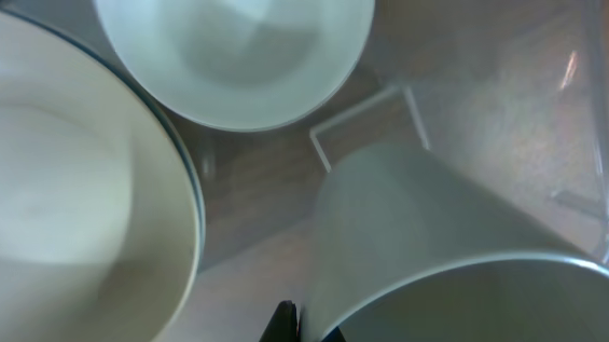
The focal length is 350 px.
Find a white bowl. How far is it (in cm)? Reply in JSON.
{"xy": [241, 60], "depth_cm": 20.0}
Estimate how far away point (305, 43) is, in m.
0.191
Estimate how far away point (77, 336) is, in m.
0.221
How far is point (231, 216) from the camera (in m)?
0.261
